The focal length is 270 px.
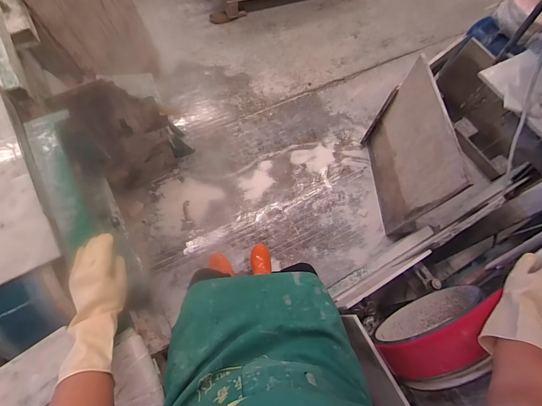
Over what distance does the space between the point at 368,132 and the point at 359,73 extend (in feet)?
1.763

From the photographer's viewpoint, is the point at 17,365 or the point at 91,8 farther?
the point at 91,8

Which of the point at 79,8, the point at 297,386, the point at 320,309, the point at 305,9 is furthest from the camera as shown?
the point at 305,9

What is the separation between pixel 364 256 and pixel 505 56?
92.7 centimetres

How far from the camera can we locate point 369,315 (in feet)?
3.985

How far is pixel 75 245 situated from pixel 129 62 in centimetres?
119.1

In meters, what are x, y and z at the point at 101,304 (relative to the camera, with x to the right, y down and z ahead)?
(-0.300, 0.180, 0.476)

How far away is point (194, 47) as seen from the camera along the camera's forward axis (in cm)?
169.6

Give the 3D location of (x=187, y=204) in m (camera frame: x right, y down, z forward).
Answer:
(-0.421, 0.009, 1.363)

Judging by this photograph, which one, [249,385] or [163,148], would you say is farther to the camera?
[163,148]

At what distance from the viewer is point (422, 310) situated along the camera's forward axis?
2.471 ft

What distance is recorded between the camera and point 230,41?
174.4cm

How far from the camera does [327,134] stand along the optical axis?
5.107 ft

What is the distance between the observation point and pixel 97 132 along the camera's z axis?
912 millimetres

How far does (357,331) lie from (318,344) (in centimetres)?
16.6

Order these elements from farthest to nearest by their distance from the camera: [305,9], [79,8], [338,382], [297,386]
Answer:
[305,9], [79,8], [338,382], [297,386]

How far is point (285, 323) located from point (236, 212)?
840 millimetres

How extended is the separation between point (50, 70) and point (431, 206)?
4.920 feet

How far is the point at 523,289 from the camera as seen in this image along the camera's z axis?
48.1 centimetres

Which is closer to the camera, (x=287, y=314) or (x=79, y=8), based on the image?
(x=287, y=314)

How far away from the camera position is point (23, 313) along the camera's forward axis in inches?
19.45

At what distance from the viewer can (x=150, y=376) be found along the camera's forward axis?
469 mm

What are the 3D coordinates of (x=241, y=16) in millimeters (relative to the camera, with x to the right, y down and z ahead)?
(-197, -1268, 1827)
